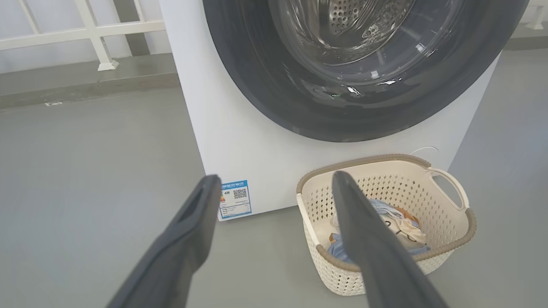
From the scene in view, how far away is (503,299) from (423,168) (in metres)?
0.258

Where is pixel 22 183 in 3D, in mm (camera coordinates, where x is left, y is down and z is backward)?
(673, 78, -753)

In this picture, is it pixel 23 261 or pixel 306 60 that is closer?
pixel 306 60

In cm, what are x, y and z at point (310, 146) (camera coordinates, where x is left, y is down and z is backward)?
(-6.8, -1.4, -52.7)

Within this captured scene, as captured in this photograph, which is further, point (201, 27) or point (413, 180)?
point (413, 180)

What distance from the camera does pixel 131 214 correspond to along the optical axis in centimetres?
65.8

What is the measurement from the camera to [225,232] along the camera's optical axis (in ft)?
2.016

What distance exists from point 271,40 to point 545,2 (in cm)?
177.6

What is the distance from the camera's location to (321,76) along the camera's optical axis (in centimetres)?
43.4

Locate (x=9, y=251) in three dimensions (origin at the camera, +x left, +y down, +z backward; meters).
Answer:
(0.552, 0.205, -0.592)

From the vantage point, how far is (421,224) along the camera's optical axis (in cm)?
57.9

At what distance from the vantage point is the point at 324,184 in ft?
1.882

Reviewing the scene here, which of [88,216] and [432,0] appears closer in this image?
[432,0]

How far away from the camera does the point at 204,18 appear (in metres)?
0.349

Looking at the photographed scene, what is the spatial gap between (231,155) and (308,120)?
0.148m

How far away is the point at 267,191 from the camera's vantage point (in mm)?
576

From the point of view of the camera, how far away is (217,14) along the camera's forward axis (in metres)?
0.321

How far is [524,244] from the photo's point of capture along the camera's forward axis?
556 mm

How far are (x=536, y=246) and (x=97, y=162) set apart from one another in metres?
1.078

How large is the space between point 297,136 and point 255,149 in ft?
0.259

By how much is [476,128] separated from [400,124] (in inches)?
21.85
